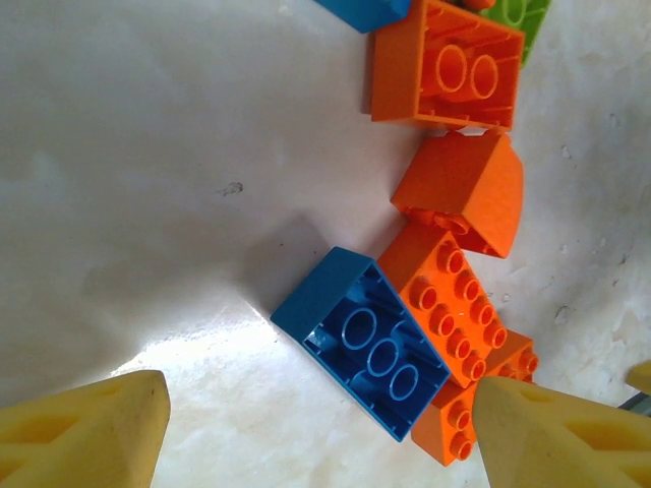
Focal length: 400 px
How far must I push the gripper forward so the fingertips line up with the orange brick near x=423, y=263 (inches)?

~2 in

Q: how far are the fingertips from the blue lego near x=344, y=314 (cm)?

~3 cm

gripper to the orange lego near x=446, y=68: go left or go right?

right

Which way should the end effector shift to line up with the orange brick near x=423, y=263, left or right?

right

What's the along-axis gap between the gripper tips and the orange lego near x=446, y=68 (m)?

~0.06 m

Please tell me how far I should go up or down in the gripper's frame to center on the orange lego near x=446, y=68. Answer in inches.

3 in up

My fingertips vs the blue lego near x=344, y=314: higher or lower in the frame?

lower

